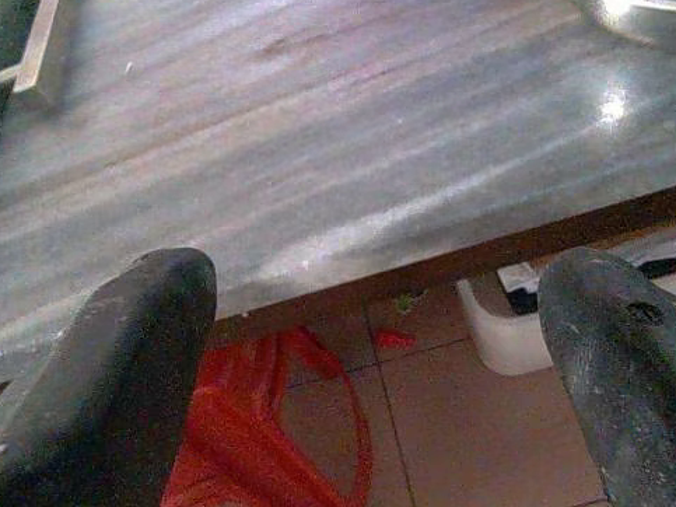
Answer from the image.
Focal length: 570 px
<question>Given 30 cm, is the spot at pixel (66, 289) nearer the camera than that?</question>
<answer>yes</answer>
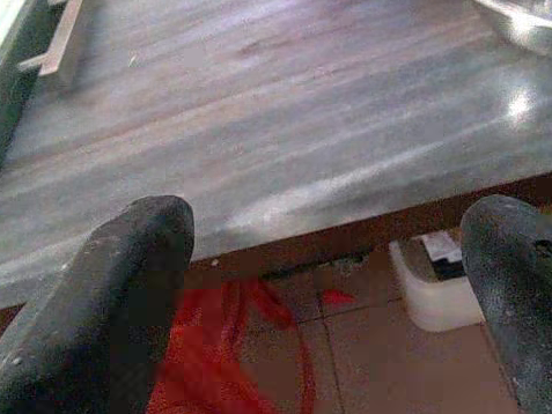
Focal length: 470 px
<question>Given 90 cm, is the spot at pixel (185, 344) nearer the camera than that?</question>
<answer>yes</answer>
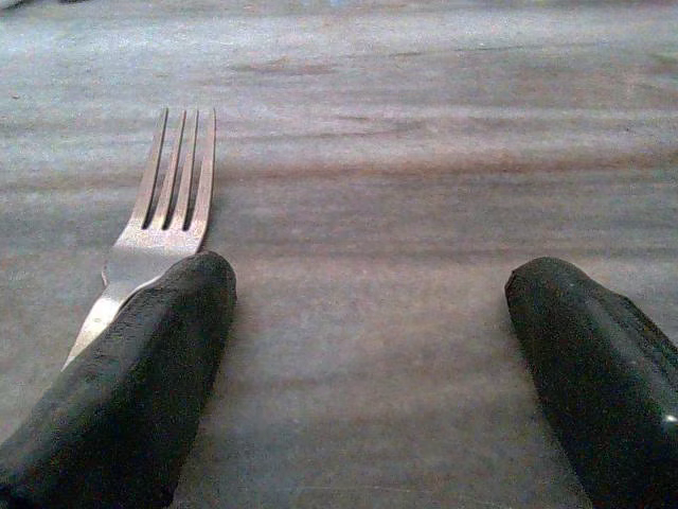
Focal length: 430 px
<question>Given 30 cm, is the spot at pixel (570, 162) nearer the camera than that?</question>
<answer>yes</answer>
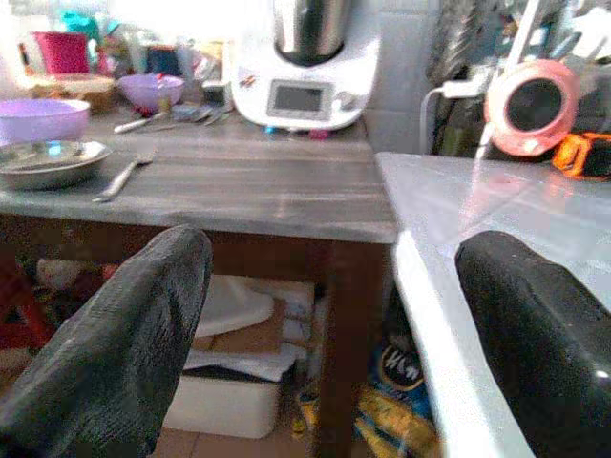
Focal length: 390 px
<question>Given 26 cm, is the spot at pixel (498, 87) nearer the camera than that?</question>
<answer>no</answer>
